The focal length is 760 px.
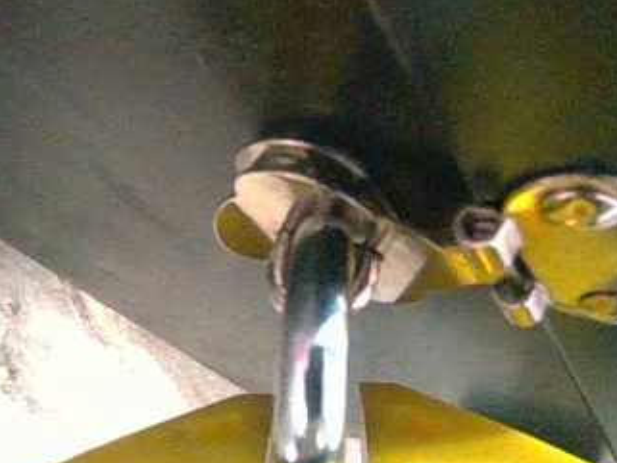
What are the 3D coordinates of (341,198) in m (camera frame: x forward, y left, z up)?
(0.070, -0.003, 0.003)

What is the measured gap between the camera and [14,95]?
0.253 ft

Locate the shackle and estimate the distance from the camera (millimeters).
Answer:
(314,339), 69 millimeters

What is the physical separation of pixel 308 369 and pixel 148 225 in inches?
1.59

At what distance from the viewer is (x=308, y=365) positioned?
0.07 m

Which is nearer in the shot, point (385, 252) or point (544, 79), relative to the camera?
point (544, 79)

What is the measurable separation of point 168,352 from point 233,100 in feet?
0.30

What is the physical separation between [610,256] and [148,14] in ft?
0.15

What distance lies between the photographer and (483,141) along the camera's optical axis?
0.06m

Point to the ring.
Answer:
(362, 273)

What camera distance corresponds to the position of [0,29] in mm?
67

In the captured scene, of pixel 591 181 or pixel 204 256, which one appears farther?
pixel 204 256

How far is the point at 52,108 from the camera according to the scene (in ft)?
0.26

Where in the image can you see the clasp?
(577, 244)

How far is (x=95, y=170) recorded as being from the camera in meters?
0.09

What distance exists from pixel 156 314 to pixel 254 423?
58 millimetres

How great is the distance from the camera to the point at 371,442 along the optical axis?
0.08 meters

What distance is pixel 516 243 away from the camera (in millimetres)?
69

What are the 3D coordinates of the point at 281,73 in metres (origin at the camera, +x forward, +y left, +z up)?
(0.063, 0.002, 0.013)

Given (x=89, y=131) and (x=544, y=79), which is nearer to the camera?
(x=544, y=79)
